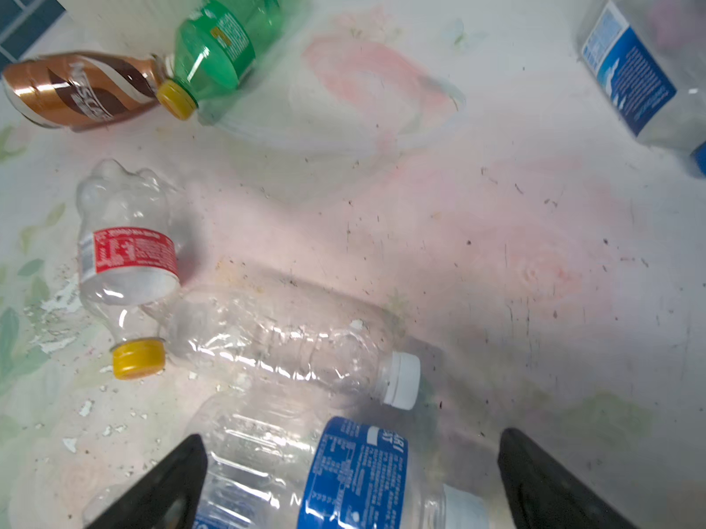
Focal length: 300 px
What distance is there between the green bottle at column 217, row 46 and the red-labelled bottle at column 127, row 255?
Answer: 19.4 cm
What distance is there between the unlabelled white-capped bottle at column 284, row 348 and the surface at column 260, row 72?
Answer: 27.7 cm
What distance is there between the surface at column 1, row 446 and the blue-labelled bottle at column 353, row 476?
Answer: 29.8 cm
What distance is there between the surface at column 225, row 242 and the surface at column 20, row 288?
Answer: 20.7 cm
